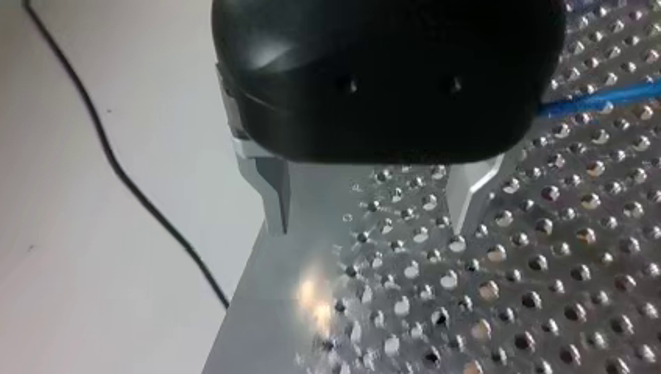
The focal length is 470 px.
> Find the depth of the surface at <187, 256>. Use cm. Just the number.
28.8
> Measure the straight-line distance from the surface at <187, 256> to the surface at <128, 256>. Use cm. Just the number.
4.1
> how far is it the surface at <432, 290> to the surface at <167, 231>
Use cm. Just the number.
16.7
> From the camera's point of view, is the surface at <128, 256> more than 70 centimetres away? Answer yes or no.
No.
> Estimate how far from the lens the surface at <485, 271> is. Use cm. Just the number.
24.7
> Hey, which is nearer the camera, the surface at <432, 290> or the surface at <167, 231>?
surface at <432, 290>
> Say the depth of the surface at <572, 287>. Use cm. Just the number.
23.5
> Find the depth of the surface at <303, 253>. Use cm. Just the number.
27.2
